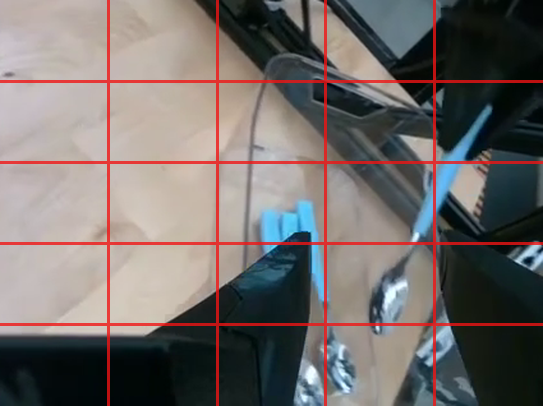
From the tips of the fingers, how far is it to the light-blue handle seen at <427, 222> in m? 0.159 m
